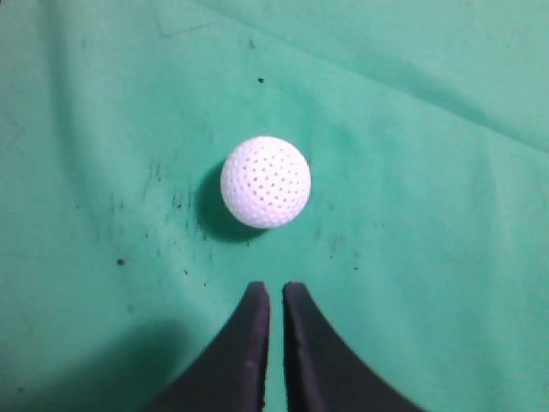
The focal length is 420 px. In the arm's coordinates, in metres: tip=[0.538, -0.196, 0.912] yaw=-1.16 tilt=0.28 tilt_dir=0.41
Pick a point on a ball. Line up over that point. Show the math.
Ball: at (266, 182)
Spot straight below the gripper: (269, 228)
Error right in the picture ≈ -0.001 m
Error up in the picture ≈ 0.020 m
Picture right, in the arm's axes = (cos(yaw), sin(yaw)) = (cos(-1.16), sin(-1.16)) = (0.399, -0.917)
Picture up, in the arm's axes = (-sin(yaw), cos(yaw)) = (0.917, 0.399)
Move = error right × picture right + error up × picture up = -0.001 × (0.399, -0.917) + 0.020 × (0.917, 0.399) = (0.018, 0.009) m
Goal = tip + move = (0.538, -0.196) + (0.018, 0.009) = (0.556, -0.187) m
Distance to move = √(0.018² + 0.009²) = 0.02012 m
Already lined up (within 0.02 m)? 0.02012 ≥ 0.02, so no
